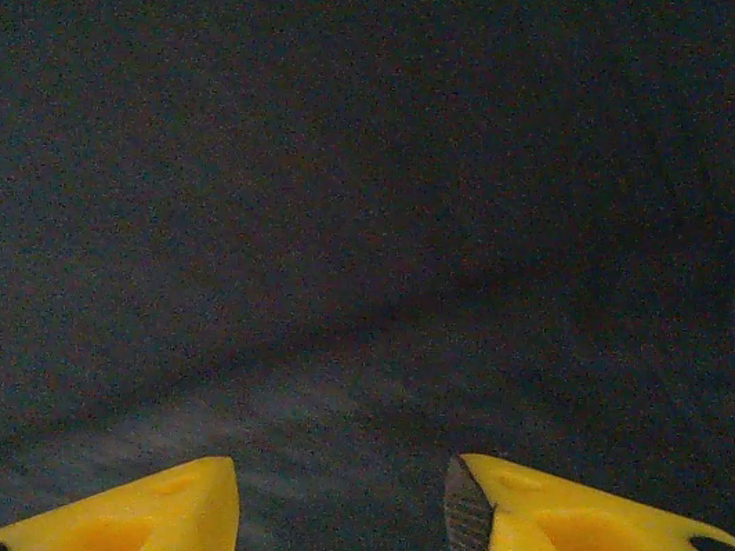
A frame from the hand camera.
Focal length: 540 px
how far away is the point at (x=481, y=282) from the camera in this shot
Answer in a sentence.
The point at (x=481, y=282) sits 13.8 centimeters from the camera.
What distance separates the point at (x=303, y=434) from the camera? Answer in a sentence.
Measured from the camera, the point at (x=303, y=434) is 17.2 centimeters away.
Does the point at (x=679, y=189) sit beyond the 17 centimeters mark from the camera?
No.
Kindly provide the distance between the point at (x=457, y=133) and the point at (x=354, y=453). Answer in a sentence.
The point at (x=457, y=133) and the point at (x=354, y=453) are 10.0 centimeters apart.
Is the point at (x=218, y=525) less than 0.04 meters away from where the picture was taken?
No.
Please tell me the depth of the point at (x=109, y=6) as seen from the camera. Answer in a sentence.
The camera sees the point at (x=109, y=6) at a depth of 14.1 centimeters.
